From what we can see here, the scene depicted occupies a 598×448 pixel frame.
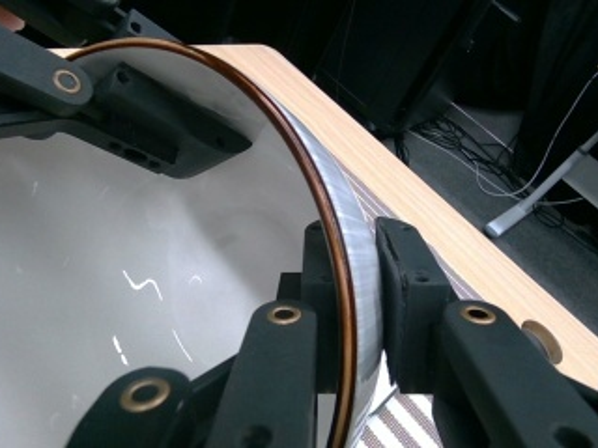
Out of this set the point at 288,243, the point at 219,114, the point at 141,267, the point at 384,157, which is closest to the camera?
the point at 219,114

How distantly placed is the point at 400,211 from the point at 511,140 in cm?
198.8

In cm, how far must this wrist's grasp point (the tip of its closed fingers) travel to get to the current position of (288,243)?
2.4

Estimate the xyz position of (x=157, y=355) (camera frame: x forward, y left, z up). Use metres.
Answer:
(0.152, 0.051, -0.048)

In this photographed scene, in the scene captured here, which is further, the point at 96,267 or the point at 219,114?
the point at 96,267

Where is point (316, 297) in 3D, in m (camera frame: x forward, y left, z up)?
(0.071, -0.003, -0.013)

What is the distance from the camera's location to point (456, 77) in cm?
178.2

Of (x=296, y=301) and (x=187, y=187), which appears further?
(x=187, y=187)

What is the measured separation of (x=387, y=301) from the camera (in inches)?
3.09

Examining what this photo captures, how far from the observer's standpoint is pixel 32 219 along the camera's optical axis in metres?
0.123

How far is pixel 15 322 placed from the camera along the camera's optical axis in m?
0.126

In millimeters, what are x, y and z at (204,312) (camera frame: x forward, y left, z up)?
(151, 34, -33)

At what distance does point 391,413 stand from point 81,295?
23.8 centimetres

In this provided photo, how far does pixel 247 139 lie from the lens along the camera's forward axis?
0.334 ft

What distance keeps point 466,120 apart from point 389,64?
2.821 ft

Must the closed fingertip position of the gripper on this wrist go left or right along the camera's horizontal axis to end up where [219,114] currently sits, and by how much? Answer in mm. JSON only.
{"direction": "left", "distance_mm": 34}

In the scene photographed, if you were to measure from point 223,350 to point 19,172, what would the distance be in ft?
0.276

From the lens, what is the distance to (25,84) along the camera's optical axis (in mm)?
77

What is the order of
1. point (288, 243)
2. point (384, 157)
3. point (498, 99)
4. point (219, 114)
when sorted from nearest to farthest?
point (219, 114)
point (288, 243)
point (384, 157)
point (498, 99)

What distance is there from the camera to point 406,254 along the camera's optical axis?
7.9 cm

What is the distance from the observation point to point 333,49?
1650 millimetres

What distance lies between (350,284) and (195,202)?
8.1cm

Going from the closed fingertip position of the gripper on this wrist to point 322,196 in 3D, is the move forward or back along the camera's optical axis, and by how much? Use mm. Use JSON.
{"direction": "back", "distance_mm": 40}

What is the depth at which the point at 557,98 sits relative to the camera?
1766 millimetres

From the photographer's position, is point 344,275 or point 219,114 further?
point 219,114

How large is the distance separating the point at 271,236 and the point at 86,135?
0.188 ft

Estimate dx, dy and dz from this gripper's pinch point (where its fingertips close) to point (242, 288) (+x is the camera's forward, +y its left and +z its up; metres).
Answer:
(0.032, 0.035, -0.016)
